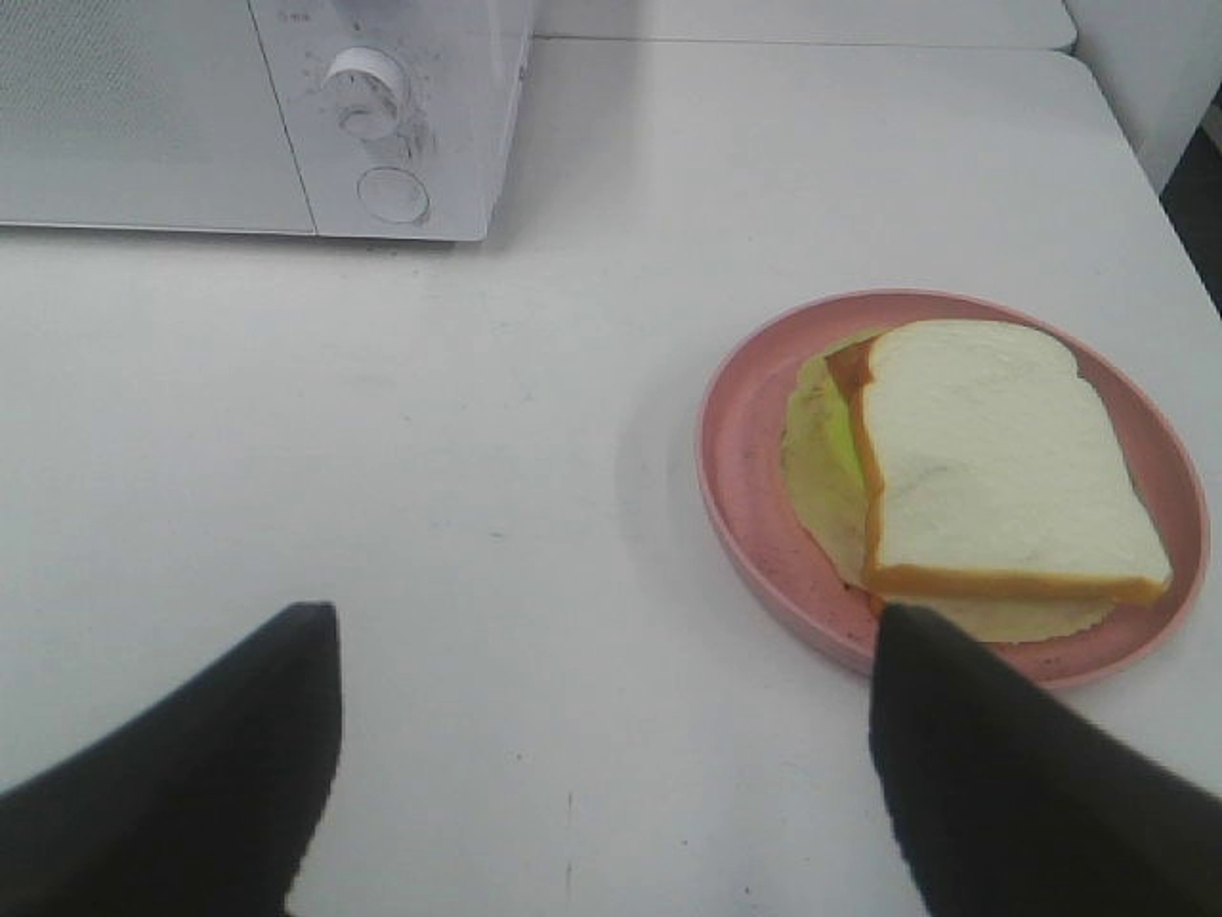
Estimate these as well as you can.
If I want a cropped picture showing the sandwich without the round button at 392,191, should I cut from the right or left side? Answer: left
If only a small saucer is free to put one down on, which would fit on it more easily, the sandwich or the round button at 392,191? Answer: the round button
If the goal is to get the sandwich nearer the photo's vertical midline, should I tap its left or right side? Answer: right
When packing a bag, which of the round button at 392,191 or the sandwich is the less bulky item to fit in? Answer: the round button
